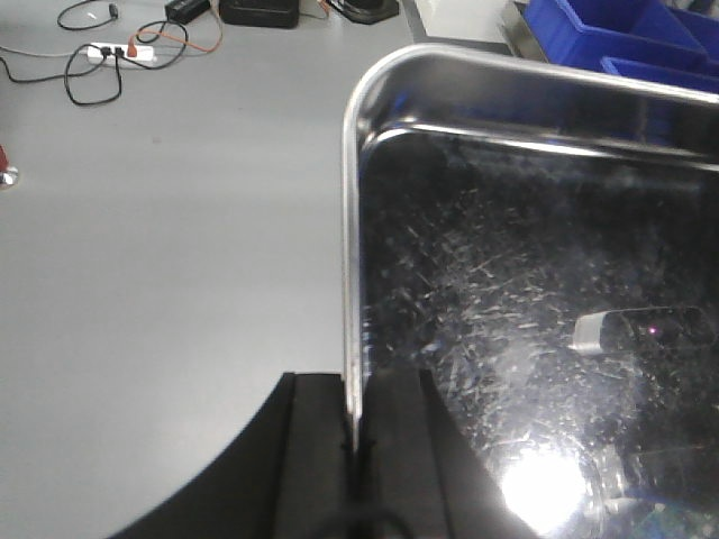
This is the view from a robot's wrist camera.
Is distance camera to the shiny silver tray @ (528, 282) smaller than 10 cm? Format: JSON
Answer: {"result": false}
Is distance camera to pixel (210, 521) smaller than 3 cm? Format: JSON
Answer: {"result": false}
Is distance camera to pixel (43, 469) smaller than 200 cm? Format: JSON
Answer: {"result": true}
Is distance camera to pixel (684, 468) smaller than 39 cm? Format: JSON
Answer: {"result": true}
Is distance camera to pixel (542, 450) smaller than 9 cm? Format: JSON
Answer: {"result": false}
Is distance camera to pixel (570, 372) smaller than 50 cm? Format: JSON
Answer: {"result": true}
